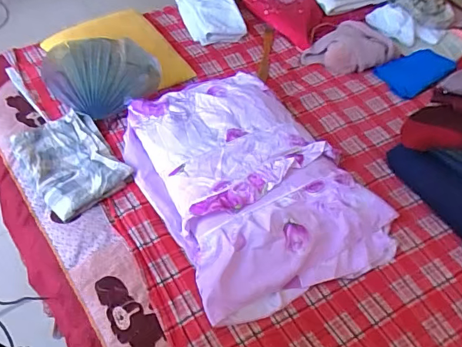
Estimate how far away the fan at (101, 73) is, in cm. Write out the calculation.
Endpoints: (41, 74), (161, 74)
True size ≈ 38.2 cm
Size in the image = 161 − 41 = 120 px
Focal length ≈ 440 px
Depth = focal length × true size ÷ size in the image = 440 × 38.2 ÷ 120 = 140.1 cm
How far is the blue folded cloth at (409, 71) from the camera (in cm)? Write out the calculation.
Endpoints: (389, 90), (454, 61)
True size ≈ 25.7 cm
Size in the image = √((454 − 389)² + (90 − 61)²) = 71 px
Depth = focal length × true size ÷ size in the image = 440 × 25.7 ÷ 71 = 159.3 cm
